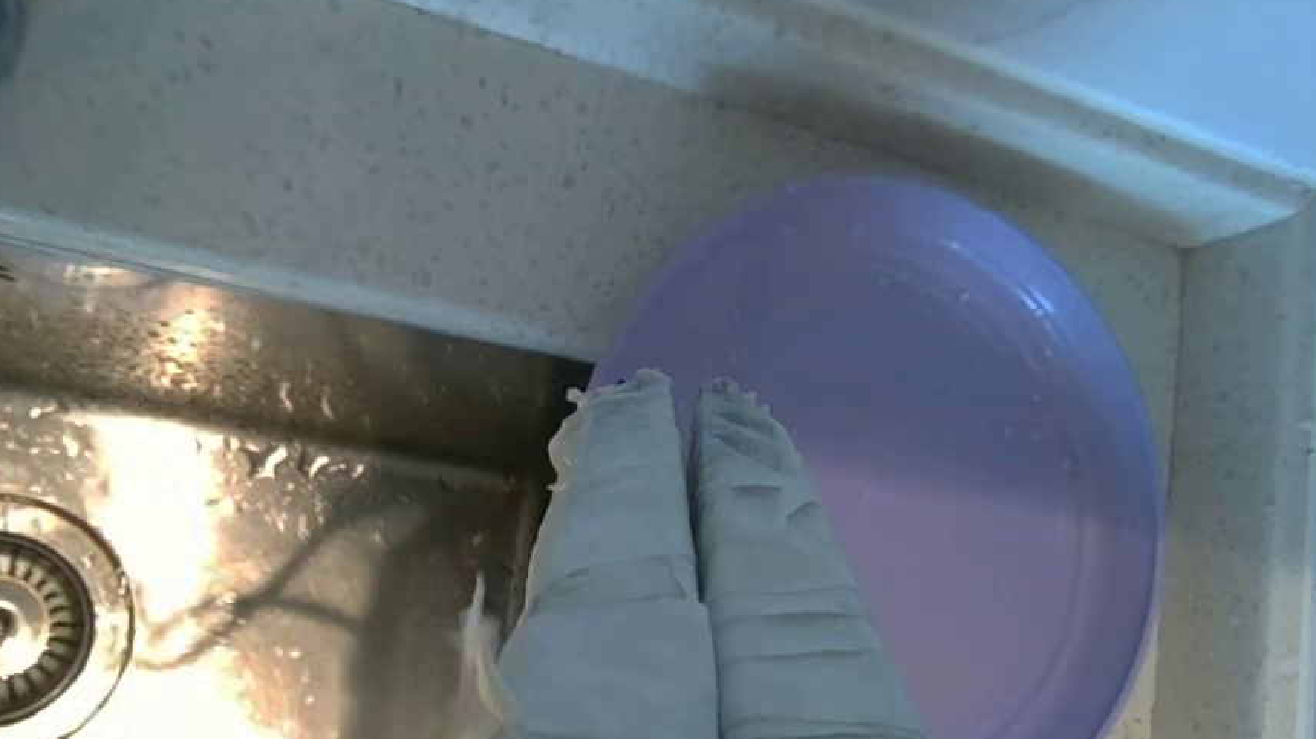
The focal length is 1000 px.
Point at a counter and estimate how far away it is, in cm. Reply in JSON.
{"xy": [363, 164], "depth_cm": 27.9}
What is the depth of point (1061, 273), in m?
0.306
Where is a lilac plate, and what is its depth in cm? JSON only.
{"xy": [946, 423], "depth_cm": 30.8}
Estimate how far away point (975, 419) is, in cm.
31.0
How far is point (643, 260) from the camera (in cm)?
30.1
